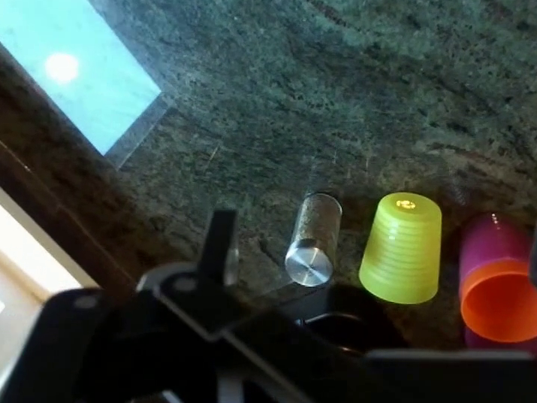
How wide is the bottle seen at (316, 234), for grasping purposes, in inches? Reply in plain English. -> About 1.6 inches.
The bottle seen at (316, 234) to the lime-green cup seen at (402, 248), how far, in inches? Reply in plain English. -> My estimate is 3.1 inches.
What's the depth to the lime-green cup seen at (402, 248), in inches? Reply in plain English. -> The lime-green cup seen at (402, 248) sits about 19.5 inches away.
